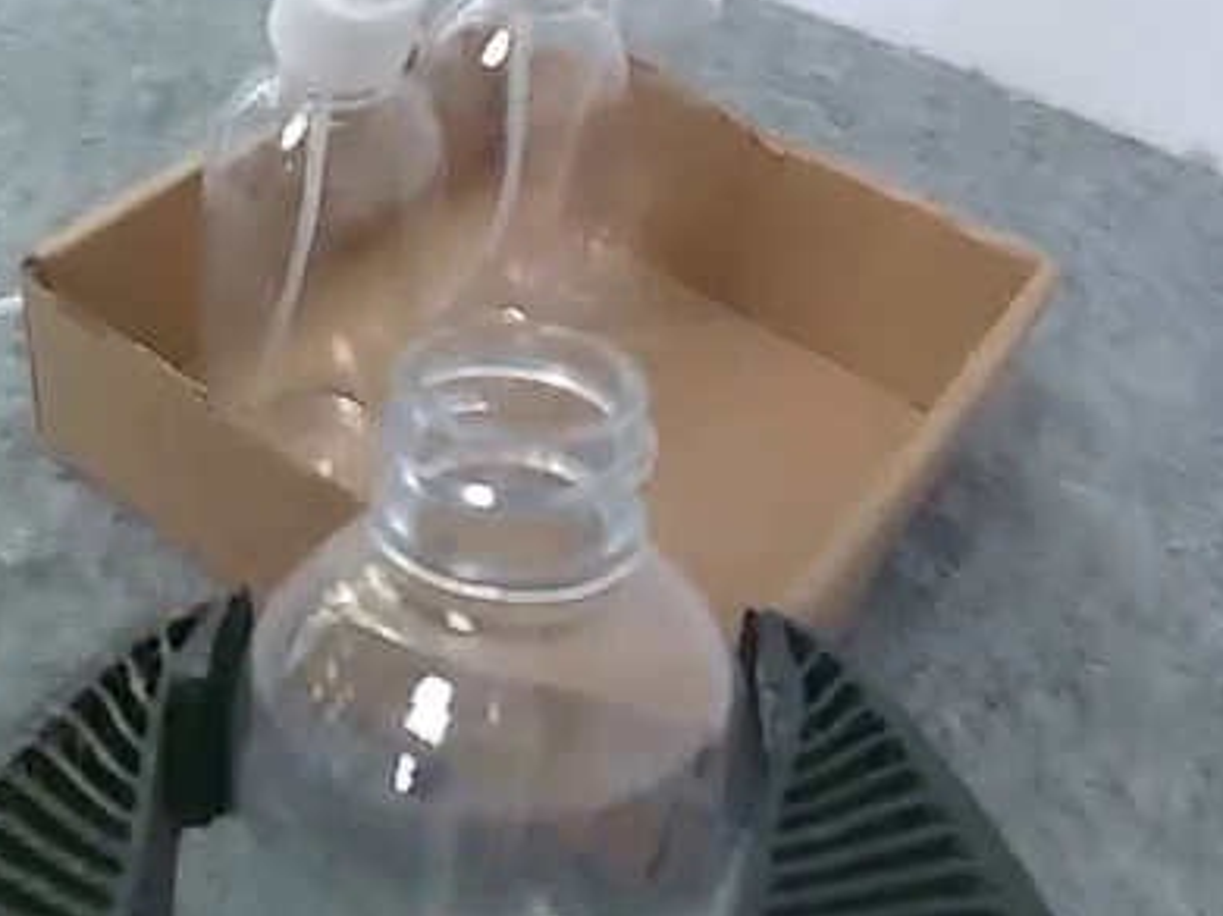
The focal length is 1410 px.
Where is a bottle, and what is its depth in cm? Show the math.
Position in the image: (493, 773)
Edge pixels: (246, 701), (728, 726)
Size in pixels = √((728 − 246)² + (726 − 701)²) = 483 px
True size ≈ 4.0 cm
Depth = focal length × true size / size in pixels = 1410 × 4.0 / 483 = 11.7 cm
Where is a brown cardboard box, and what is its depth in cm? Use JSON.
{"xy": [823, 343], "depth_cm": 35.1}
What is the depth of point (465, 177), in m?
0.295
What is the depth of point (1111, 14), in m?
0.431
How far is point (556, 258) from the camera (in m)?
0.343
